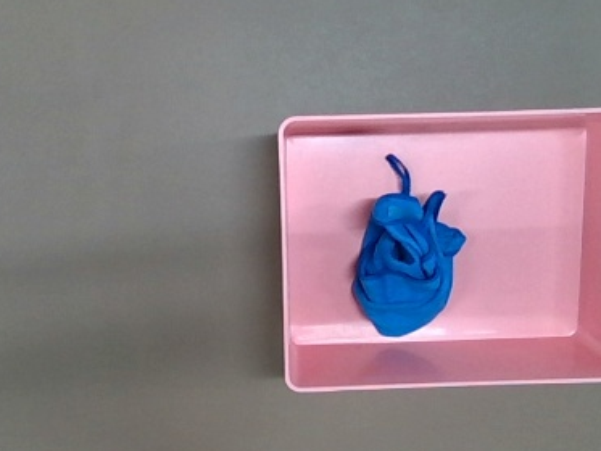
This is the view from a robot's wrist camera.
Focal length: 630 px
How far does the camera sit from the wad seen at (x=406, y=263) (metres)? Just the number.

0.605

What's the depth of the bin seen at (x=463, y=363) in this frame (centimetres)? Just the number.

61.4

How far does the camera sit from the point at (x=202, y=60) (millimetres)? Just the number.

606

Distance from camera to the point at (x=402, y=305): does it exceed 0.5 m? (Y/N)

Y.

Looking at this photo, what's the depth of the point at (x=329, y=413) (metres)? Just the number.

0.663

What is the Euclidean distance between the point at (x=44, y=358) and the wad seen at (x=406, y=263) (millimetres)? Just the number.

386

